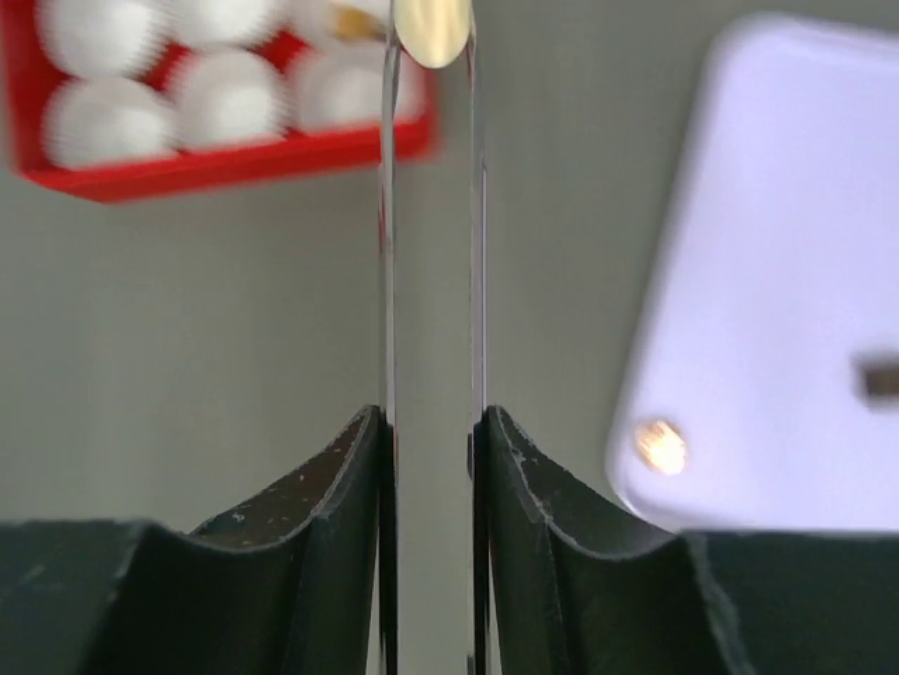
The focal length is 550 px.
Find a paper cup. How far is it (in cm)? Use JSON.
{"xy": [92, 38], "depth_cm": 35.6}
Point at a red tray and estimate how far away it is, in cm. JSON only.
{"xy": [33, 78], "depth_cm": 33.4}
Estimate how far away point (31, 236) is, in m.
0.390
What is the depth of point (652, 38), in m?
0.338
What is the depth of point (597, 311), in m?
0.347
